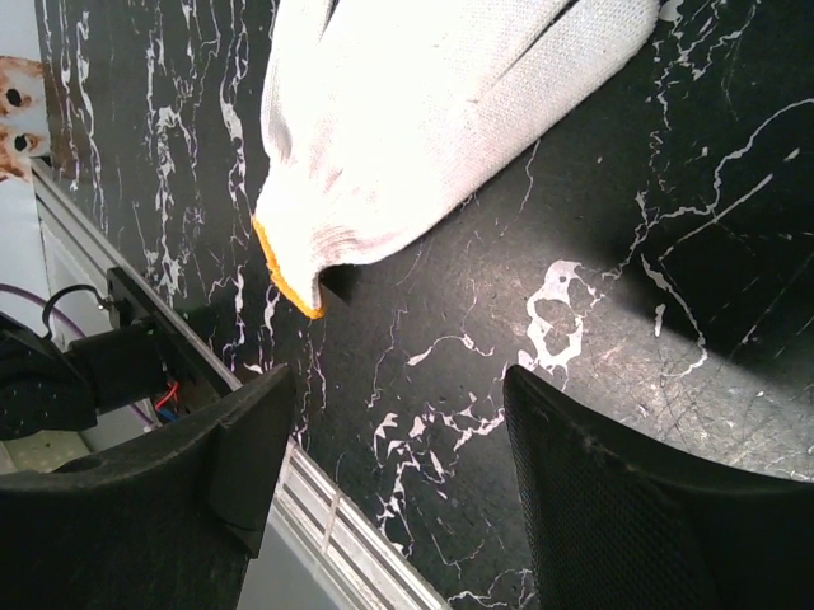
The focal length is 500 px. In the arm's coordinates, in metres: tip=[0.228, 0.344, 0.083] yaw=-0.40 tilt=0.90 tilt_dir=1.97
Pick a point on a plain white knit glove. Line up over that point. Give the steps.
Plain white knit glove: pixel (400, 102)
Spot straight below the gripper: (514, 325)
Gap right in the picture ≈ -0.052 m
Gap up in the picture ≈ 0.085 m
Picture right, in the arm's axes = (cos(yaw), sin(yaw)) = (cos(-0.40), sin(-0.40)) = (0.921, -0.389)
Picture up, in the arm's axes = (-sin(yaw), cos(yaw)) = (0.389, 0.921)
Move = gap right × picture right + gap up × picture up = -0.052 × (0.921, -0.389) + 0.085 × (0.389, 0.921) = (-0.015, 0.099) m
Goal = tip + move = (0.228, 0.344) + (-0.015, 0.099) = (0.213, 0.443) m
Length of the move = √((-0.015)² + 0.099²) = 0.100 m
Lined up before the move (within 0.02 m)? 0.100 ≥ 0.02, so no
